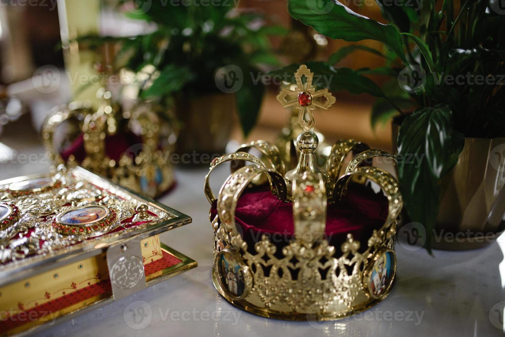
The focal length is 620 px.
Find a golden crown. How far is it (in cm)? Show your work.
Pixel: (307, 248)
Edges: (303, 65), (303, 319)
Size in pixels = 319 - 65 = 254 px
True size ~ 25.8 cm
Depth = focal length * true size / size in pixels = 620 * 25.8 / 254 = 63.0 cm
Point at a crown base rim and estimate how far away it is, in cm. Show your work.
Pixel: (295, 315)
Edges: (218, 292), (383, 300)
Size in pixels = sqrt((383 - 218)**2 + (300 - 292)**2) = 165 px
True size ~ 16.9 cm
Depth = focal length * true size / size in pixels = 620 * 16.9 / 165 = 63.5 cm
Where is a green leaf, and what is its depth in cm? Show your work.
Pixel: (426, 161)
Edges: (425, 247), (432, 108)
Size in pixels = sqrt((432 - 425)**2 + (247 - 108)**2) = 139 px
True size ~ 13.6 cm
Depth = focal length * true size / size in pixels = 620 * 13.6 / 139 = 60.7 cm
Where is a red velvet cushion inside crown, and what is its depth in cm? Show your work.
Pixel: (338, 215)
Edges: (212, 217), (387, 215)
Size in pixels = sqrt((387 - 212)**2 + (217 - 215)**2) = 175 px
True size ~ 18.7 cm
Depth = focal length * true size / size in pixels = 620 * 18.7 / 175 = 66.3 cm
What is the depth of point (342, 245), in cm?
61.5
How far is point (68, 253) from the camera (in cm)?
60.0
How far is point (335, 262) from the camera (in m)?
0.610
